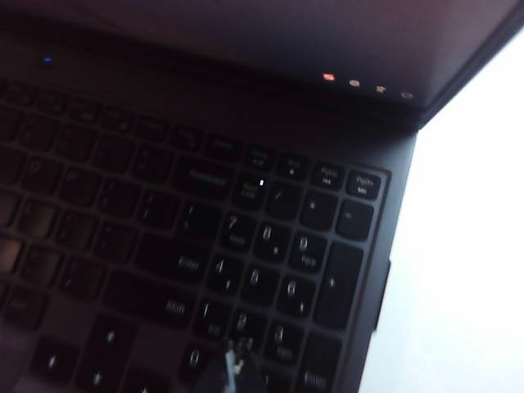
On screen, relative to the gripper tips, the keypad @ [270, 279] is higher.
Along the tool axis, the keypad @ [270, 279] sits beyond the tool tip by 2.1 inches.
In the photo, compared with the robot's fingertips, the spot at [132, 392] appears lower.
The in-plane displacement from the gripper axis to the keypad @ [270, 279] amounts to 0.4 inches to the right and 1.2 inches down.
